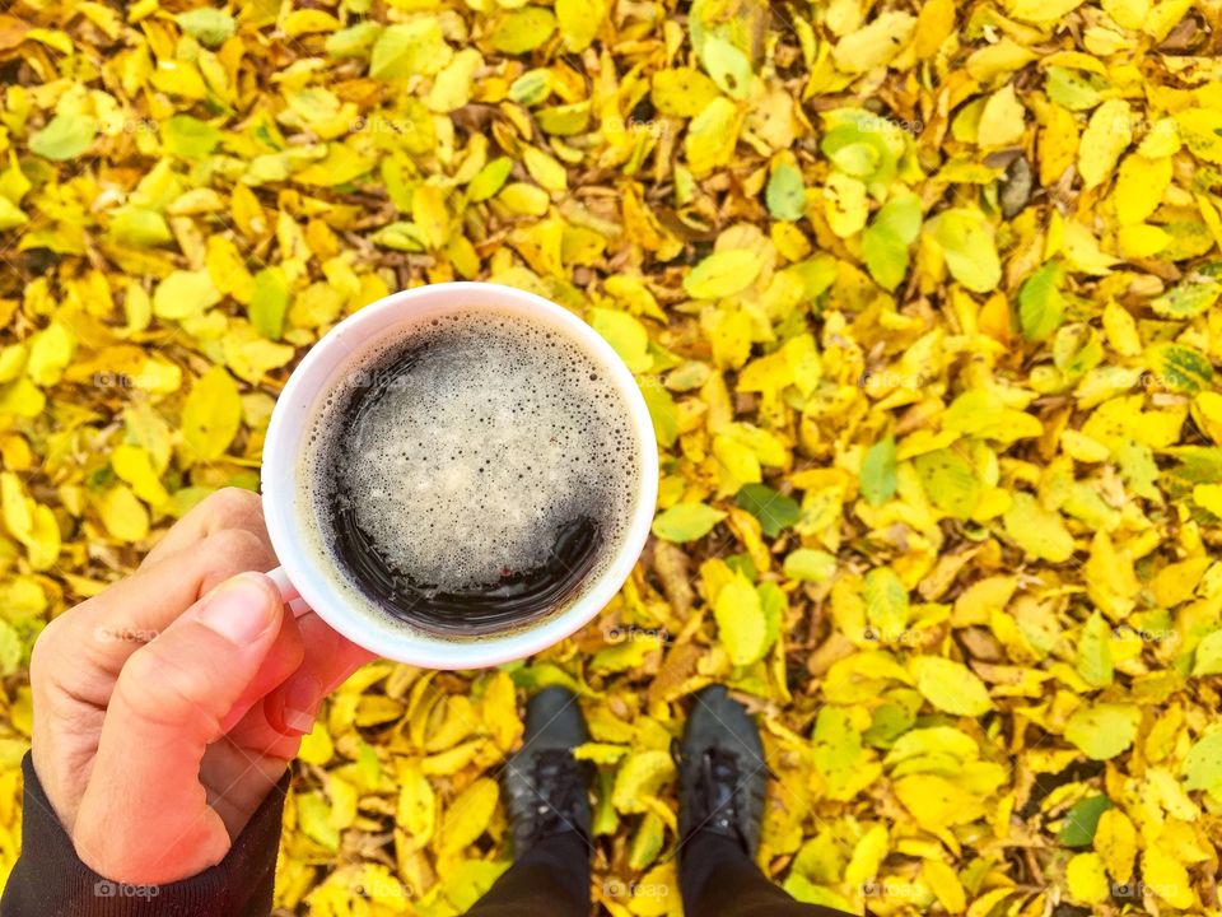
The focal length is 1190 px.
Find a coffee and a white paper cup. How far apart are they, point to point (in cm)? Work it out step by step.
Coffee: at (471, 473), depth: about 27.3 cm
White paper cup: at (295, 508), depth: about 25.3 cm
Gap in the image plane: about 3.5 cm
Depth gap = 27.3 - 25.3 = 2.0 cm
Distance = sqrt(gap in the image plane^2 + depth gap^2) = sqrt(3.5^2 + 2.0^2) = 4.0 cm
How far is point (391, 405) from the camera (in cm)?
27.0
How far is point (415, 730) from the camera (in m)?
0.407
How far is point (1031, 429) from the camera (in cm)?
40.6
